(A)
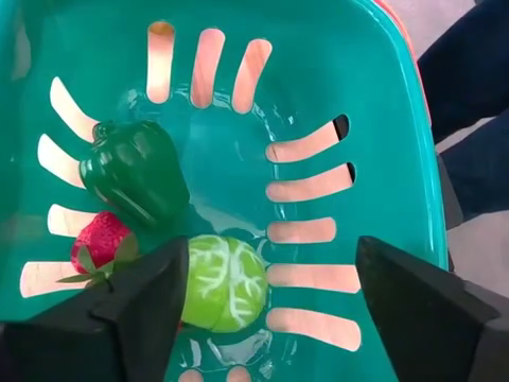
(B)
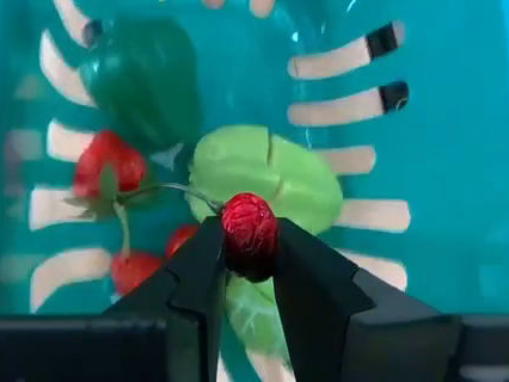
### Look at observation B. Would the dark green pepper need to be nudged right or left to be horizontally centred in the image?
Right.

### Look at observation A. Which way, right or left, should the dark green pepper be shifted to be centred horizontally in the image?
Right.

